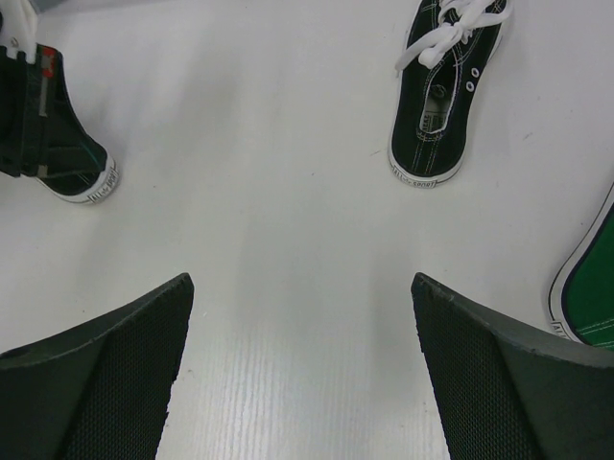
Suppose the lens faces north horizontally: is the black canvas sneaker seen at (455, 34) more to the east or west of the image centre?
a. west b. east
b. east
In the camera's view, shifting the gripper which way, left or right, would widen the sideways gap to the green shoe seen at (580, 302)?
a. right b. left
b. left
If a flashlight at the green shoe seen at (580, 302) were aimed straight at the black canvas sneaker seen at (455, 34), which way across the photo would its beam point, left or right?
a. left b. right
a. left
